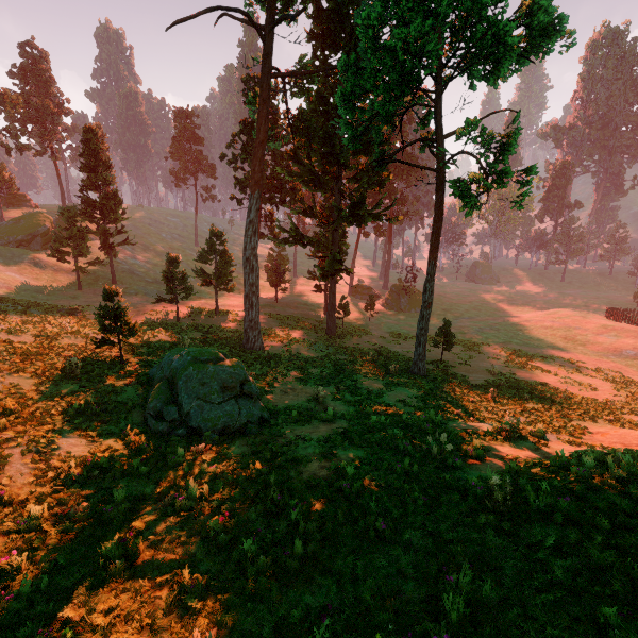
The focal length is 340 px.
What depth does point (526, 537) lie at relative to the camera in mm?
5084

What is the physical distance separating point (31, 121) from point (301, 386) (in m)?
62.6

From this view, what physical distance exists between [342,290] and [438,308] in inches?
721

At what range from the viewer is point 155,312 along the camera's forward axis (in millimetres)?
33217

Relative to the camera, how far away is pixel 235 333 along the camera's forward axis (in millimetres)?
29200

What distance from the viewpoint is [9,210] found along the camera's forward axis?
50510 millimetres

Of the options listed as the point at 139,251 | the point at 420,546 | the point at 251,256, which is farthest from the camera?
the point at 139,251

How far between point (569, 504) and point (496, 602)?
277cm

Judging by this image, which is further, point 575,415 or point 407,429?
point 575,415

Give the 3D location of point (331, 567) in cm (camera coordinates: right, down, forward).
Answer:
(18, 367, 498)

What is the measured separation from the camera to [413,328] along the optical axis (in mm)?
42170

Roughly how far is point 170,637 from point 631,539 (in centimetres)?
602

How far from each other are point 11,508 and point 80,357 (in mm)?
10433

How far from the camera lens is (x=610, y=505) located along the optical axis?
204 inches

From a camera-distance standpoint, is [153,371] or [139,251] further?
[139,251]

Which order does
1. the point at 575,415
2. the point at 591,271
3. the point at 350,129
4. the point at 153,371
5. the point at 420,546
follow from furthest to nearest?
the point at 591,271 → the point at 350,129 → the point at 575,415 → the point at 153,371 → the point at 420,546

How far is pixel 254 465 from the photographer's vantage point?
8.53 metres

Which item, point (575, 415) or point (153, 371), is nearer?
point (153, 371)

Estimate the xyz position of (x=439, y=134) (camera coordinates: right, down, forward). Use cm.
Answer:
(669, -1020, 1895)

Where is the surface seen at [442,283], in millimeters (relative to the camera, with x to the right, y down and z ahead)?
(27545, -7830, 75621)

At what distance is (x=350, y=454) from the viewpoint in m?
9.14

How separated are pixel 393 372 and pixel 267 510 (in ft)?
53.5

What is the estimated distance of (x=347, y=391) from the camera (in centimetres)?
1677
